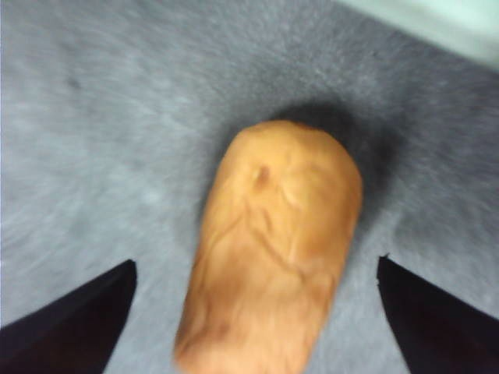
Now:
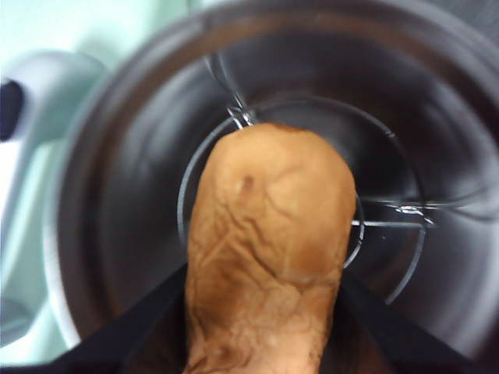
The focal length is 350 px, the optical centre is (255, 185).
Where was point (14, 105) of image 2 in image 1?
out of view
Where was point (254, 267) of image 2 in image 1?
moved
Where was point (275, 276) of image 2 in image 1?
moved
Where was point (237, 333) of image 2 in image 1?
moved
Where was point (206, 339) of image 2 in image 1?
moved
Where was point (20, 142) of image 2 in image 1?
out of view
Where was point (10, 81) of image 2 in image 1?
out of view
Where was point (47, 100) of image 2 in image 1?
out of view
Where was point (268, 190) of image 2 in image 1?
moved
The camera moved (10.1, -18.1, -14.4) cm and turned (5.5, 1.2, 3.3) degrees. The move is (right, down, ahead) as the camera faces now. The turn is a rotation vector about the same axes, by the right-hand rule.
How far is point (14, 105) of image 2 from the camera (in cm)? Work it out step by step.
Same point in image 1: out of view, so can't triangulate
Depth by eye ≈ 12.8 cm
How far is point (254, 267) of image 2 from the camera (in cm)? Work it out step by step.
Same point in image 1: it moved, so can't triangulate
Depth by eye ≈ 8.1 cm
